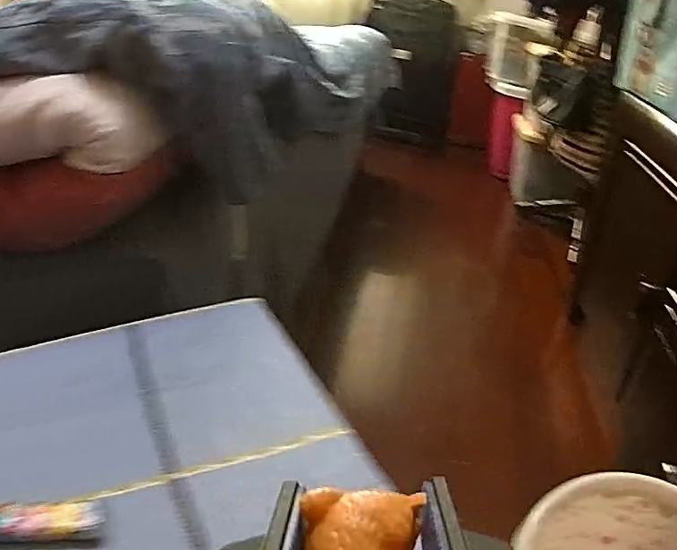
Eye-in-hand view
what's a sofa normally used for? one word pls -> Sitting
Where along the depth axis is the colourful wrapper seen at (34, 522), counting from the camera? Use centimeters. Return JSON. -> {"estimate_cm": 23.1}
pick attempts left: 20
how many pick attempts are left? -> 20 pick attempts
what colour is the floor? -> The floor is reddish brown.
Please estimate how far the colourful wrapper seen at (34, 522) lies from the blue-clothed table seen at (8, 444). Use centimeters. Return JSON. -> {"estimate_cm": 8.0}
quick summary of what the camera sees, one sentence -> A gripper holds something orange near a table, with a draped sofa, a reddish-brown floor and some clutter in the background.
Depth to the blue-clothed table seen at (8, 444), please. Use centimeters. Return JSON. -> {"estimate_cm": 28.9}
